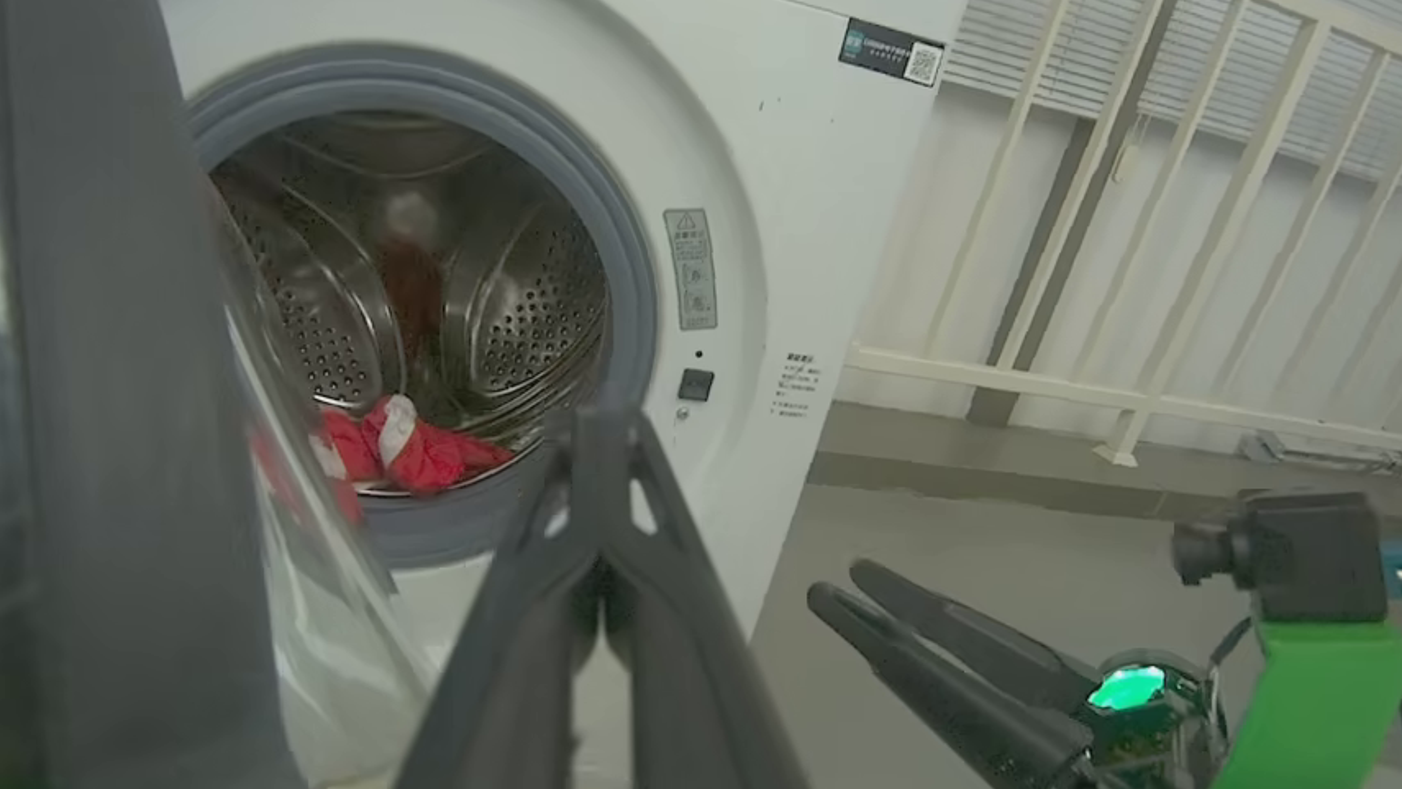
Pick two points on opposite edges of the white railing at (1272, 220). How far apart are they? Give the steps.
Physical span ~ 75.5 cm
Edge pixels: (1199, 421), (1349, 9)
Span in pixels = sqrt((1349 - 1199)**2 + (421 - 9)**2) = 438 px
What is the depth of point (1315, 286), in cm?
146.0
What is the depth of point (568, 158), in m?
0.458
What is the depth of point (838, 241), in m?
0.492
